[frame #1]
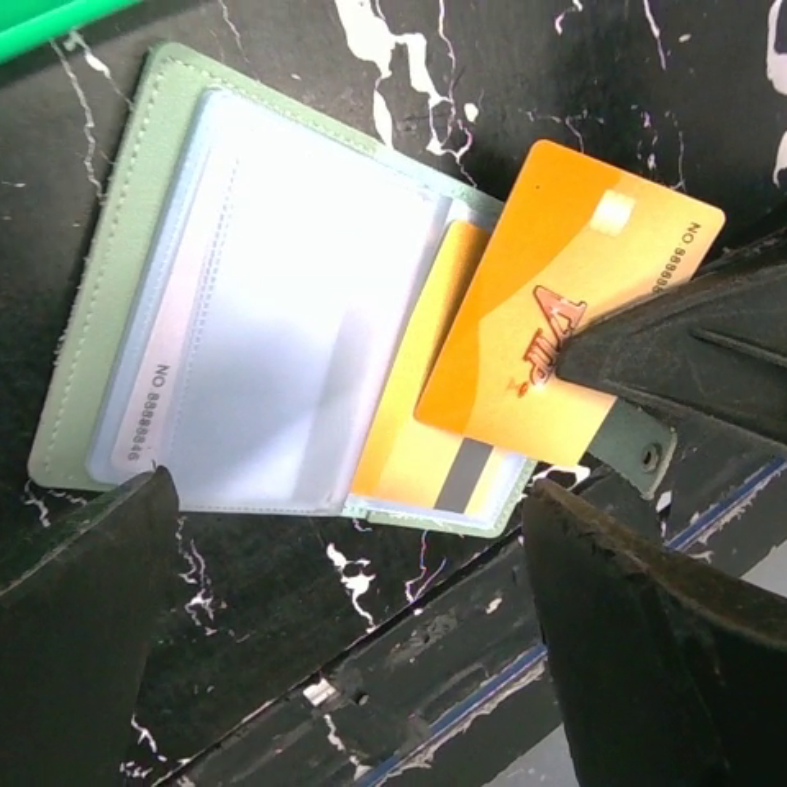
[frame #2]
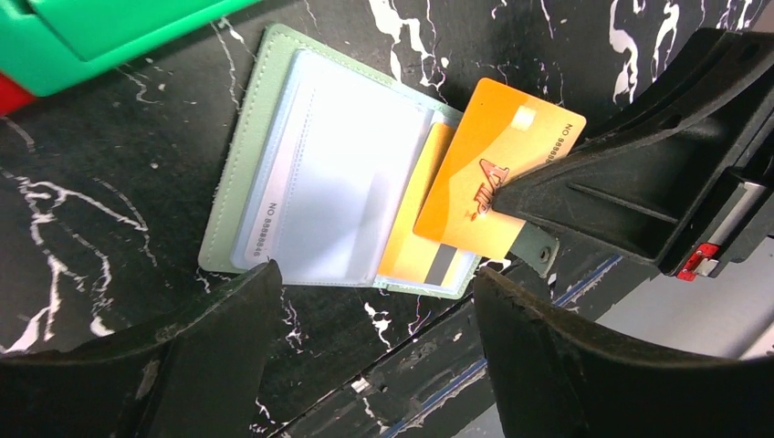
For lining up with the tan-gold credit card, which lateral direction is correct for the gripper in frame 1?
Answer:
Right
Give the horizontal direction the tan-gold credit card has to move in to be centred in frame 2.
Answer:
Left
